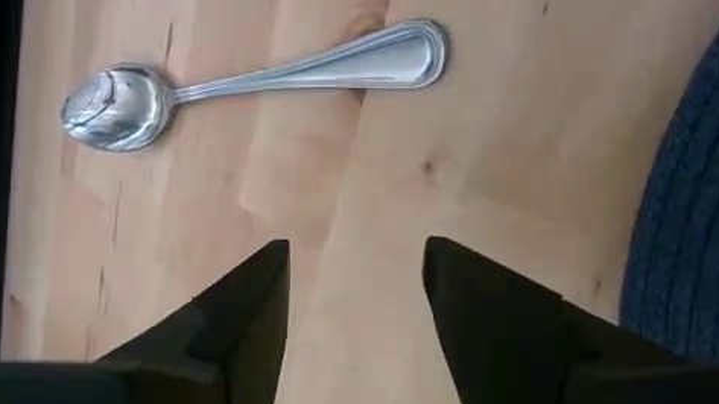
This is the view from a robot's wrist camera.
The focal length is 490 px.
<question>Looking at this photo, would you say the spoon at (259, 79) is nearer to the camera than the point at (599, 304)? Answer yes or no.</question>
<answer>No.</answer>
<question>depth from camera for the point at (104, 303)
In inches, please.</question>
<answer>10.2 inches.</answer>
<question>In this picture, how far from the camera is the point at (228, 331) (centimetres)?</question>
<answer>6.5 centimetres.</answer>
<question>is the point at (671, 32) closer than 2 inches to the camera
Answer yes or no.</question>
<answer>No.</answer>
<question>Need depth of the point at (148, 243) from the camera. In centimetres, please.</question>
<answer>23.3 centimetres.</answer>
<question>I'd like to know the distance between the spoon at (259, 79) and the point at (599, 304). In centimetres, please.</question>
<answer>13.5 centimetres.</answer>
